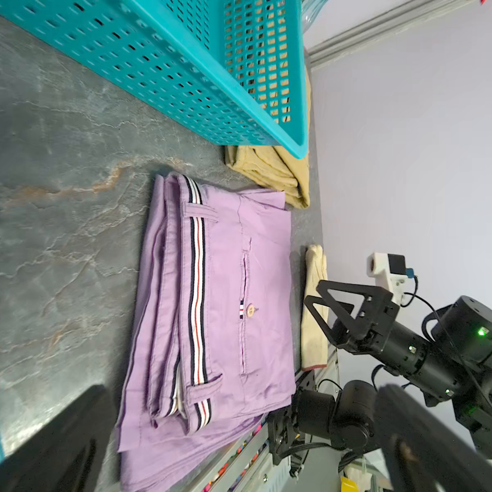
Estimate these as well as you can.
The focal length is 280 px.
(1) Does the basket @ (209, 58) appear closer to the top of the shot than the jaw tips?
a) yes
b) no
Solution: a
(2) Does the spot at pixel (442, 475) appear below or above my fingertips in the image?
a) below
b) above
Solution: a
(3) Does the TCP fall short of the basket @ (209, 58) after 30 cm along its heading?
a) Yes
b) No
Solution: b
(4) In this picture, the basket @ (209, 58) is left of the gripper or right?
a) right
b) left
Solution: b
